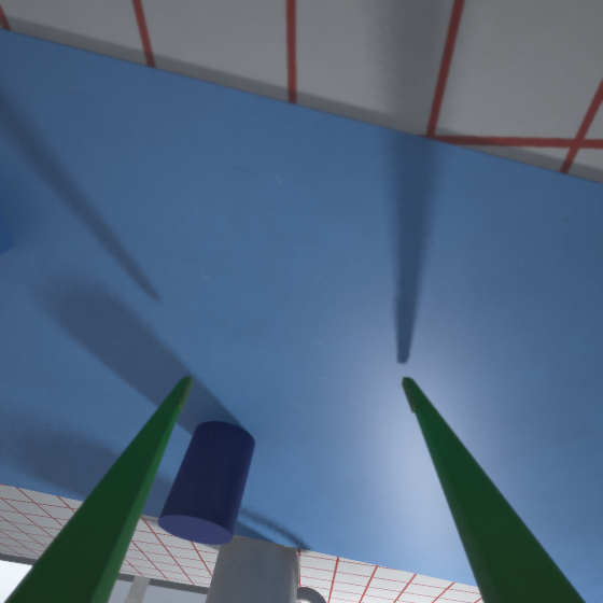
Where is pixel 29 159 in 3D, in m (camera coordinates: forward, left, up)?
(0.102, 0.084, 0.044)

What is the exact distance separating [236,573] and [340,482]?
0.161 m

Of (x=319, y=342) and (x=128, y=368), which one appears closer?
(x=319, y=342)

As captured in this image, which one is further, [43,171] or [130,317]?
[130,317]

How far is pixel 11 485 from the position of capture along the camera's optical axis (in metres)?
0.288

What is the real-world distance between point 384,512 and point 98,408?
0.645ft

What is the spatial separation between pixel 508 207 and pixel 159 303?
4.92 inches

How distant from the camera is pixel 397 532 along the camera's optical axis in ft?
0.811

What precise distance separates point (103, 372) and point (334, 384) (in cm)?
11.6

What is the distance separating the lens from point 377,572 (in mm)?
317

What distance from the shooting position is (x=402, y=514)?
22.7 centimetres

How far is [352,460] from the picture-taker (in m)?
0.190

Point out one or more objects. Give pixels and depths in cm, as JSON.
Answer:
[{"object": "cylinder", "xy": [209, 485], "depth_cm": 15.6}]

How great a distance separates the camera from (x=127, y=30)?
0.081m

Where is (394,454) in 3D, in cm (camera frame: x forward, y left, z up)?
(18.1, -5.1, -8.4)

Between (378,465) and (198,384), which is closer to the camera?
(198,384)

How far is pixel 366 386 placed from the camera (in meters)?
0.149

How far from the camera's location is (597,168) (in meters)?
0.086
